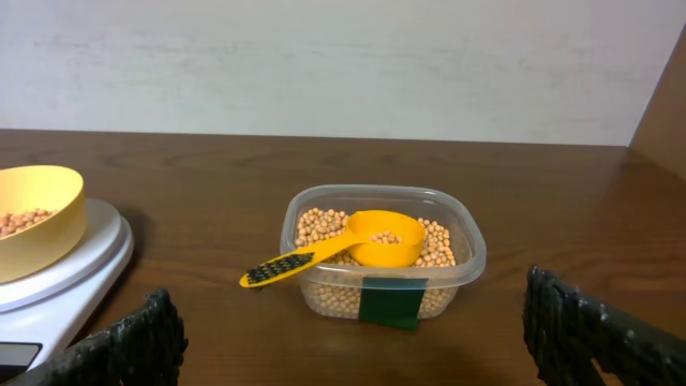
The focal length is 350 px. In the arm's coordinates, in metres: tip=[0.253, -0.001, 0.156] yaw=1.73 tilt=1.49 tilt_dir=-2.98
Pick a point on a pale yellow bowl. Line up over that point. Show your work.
Pale yellow bowl: at (36, 187)
Where the gripper would land: below the picture
Gap right in the picture ~ -0.278 m
Gap up in the picture ~ 0.212 m
Picture right, in the arm's axes = (cos(yaw), sin(yaw)) = (cos(1.73), sin(1.73)) = (-0.159, 0.987)
Picture up, in the arm's axes = (-sin(yaw), cos(yaw)) = (-0.987, -0.159)
Move = gap right * picture right + gap up * picture up = -0.278 * (-0.159, 0.987) + 0.212 * (-0.987, -0.159) = (-0.165, -0.308) m
New position = tip + move = (0.253, -0.001) + (-0.165, -0.308) = (0.088, -0.309) m
Distance to move = sqrt((-0.165)**2 + (-0.308)**2) = 0.349 m
Lined up before moving (within 0.02 m)? 0.349 >= 0.02, so no
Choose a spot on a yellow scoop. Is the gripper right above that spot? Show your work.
Yellow scoop: at (368, 223)
Where the gripper would land: below the picture
Gap right in the picture ~ 0.030 m
Gap up in the picture ~ 0.192 m
Picture right, in the arm's axes = (cos(yaw), sin(yaw)) = (cos(1.73), sin(1.73)) = (-0.159, 0.987)
Picture up, in the arm's axes = (-sin(yaw), cos(yaw)) = (-0.987, -0.159)
Move = gap right * picture right + gap up * picture up = 0.030 * (-0.159, 0.987) + 0.192 * (-0.987, -0.159) = (-0.194, -0.001) m
New position = tip + move = (0.253, -0.001) + (-0.194, -0.001) = (0.059, -0.002) m
Distance to move = sqrt((-0.194)**2 + (-0.001)**2) = 0.194 m
Lined up (within 0.02 m)? 0.194 >= 0.02, so no
